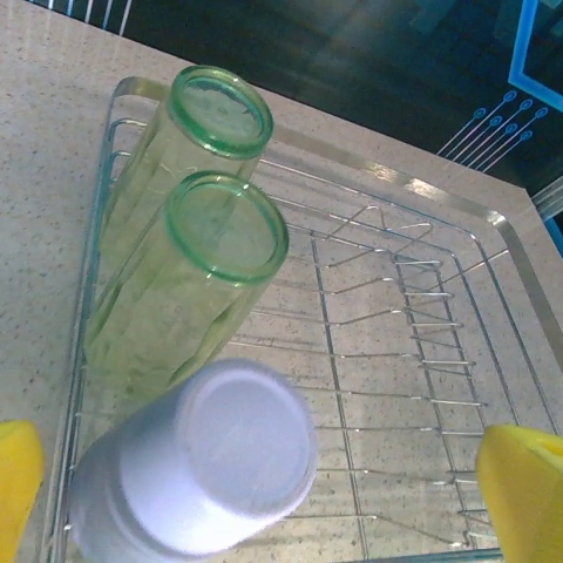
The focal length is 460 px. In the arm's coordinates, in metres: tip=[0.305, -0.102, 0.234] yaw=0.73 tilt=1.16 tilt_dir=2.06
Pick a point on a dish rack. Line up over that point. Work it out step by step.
Dish rack: at (387, 317)
Spot straight below the gripper: (107, 525)
Gap right in the picture ~ 0.267 m
Gap up in the picture ~ 0.223 m
Picture right, in the arm's axes = (cos(yaw), sin(yaw)) = (cos(0.73), sin(0.73)) = (0.745, 0.667)
Picture up, in the arm's axes = (-sin(yaw), cos(yaw)) = (-0.667, 0.745)
Move = gap right * picture right + gap up * picture up = 0.267 * (0.745, 0.667) + 0.223 * (-0.667, 0.745) = (0.050, 0.344) m
Goal = tip + move = (0.305, -0.102) + (0.050, 0.344) = (0.355, 0.242) m
Length of the move = sqrt(0.050**2 + 0.344**2) = 0.348 m
Lined up to begin with (within 0.02 m)? 0.348 >= 0.02, so no
